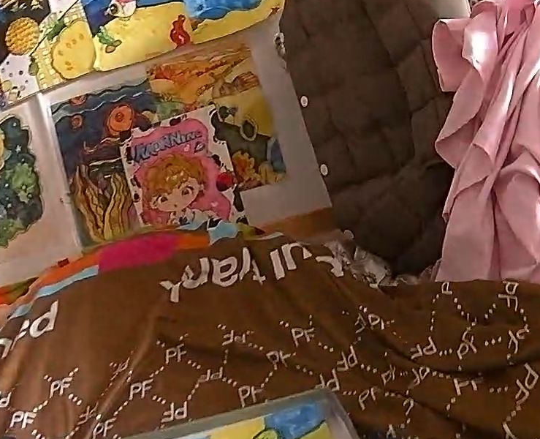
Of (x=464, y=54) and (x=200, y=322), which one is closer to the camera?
(x=464, y=54)

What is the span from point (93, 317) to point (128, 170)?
21.33 inches

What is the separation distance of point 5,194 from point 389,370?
106.1 cm

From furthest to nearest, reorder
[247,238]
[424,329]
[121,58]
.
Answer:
[121,58], [247,238], [424,329]

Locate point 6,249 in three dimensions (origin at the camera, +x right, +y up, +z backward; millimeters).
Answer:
(-664, -62, -1262)

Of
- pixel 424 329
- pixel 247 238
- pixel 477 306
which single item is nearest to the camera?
pixel 477 306

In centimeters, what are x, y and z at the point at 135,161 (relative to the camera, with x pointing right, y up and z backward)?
(-32.0, 14.5, -128.2)

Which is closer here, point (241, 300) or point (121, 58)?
point (241, 300)

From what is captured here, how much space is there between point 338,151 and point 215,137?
396mm

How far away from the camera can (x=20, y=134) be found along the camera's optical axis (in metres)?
1.261

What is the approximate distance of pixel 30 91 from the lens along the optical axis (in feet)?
4.118

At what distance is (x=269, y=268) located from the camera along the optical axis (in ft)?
2.695

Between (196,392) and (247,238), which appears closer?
(196,392)

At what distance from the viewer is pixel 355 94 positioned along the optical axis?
936mm

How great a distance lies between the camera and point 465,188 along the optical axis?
0.616 meters

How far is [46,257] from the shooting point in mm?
1271

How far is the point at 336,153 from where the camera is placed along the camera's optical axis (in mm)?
1011

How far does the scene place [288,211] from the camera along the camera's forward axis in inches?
52.13

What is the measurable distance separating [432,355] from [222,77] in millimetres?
934

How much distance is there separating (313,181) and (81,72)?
635 mm

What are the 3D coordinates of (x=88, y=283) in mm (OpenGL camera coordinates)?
(-312, -106, -890)

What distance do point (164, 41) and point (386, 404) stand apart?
105.1 centimetres

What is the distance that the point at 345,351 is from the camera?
676 millimetres
